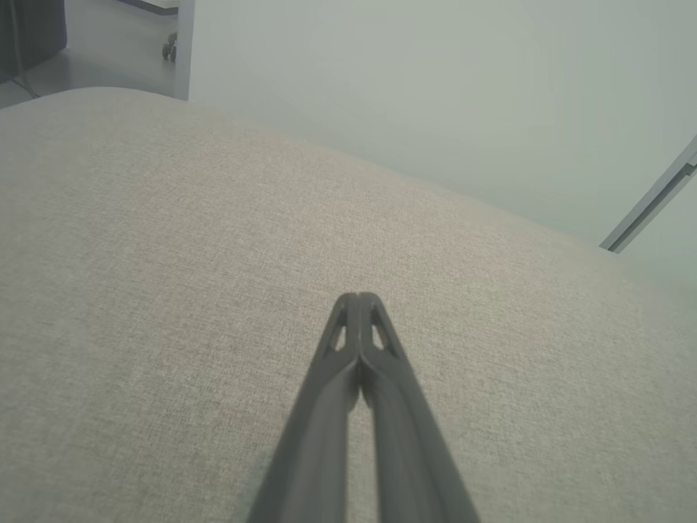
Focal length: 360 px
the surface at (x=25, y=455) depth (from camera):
13 centimetres
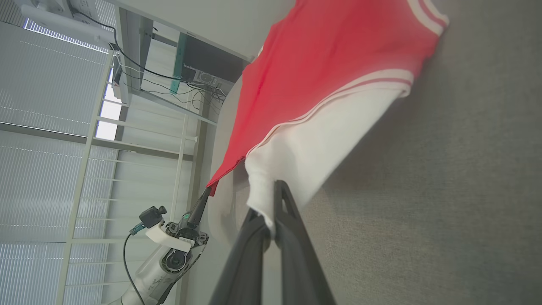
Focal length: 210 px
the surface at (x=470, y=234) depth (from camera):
12 centimetres
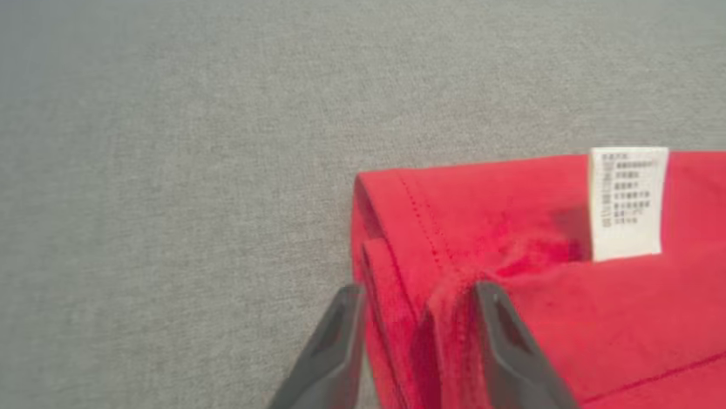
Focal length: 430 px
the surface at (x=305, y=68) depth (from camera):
21 centimetres
